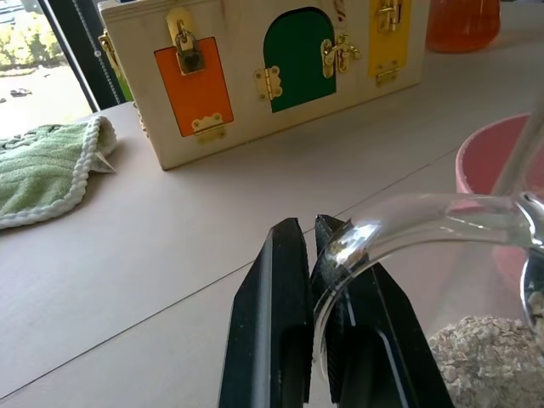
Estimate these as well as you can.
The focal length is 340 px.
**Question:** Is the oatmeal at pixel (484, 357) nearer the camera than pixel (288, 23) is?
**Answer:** yep

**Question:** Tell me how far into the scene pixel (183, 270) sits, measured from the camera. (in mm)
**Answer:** 208 mm from the camera.

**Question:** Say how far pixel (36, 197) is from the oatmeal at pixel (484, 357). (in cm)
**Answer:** My estimate is 32.4 cm.

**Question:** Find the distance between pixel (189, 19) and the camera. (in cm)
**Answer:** Depth: 24.4 cm.

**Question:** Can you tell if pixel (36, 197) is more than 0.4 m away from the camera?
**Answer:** nope

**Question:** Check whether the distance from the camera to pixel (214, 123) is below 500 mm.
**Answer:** yep

